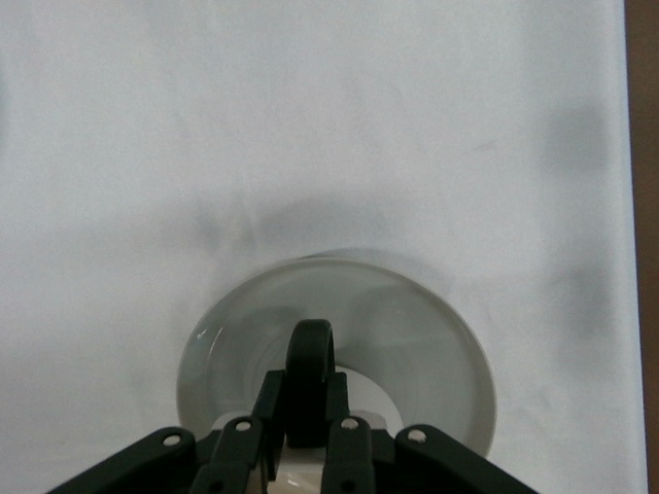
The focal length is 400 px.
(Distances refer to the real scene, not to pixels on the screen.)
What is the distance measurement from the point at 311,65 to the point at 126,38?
10.4 cm

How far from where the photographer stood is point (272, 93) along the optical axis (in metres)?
0.21

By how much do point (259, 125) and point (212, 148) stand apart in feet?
0.10

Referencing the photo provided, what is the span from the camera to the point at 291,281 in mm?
219

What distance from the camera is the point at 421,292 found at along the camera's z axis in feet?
0.71

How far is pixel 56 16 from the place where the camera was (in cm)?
21.7

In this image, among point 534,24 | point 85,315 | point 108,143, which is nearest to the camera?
point 534,24

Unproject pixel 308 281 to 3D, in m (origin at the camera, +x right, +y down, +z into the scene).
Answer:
(-0.013, 0.018, 0.218)

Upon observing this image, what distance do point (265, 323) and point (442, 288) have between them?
0.10 meters

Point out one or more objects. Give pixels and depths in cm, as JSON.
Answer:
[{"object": "gray plate", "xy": [437, 329], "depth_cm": 21.6}]

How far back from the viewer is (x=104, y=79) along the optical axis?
0.22 metres

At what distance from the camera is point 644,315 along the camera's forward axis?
22.2cm

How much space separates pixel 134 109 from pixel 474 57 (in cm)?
18.7

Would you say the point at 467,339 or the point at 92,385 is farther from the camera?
the point at 92,385

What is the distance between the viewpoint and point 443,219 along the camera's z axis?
0.22 metres

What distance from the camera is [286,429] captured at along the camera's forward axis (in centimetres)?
14.1

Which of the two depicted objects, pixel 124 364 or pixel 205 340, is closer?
pixel 205 340

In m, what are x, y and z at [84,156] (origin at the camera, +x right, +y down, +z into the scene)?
(-0.145, -0.054, 0.231)
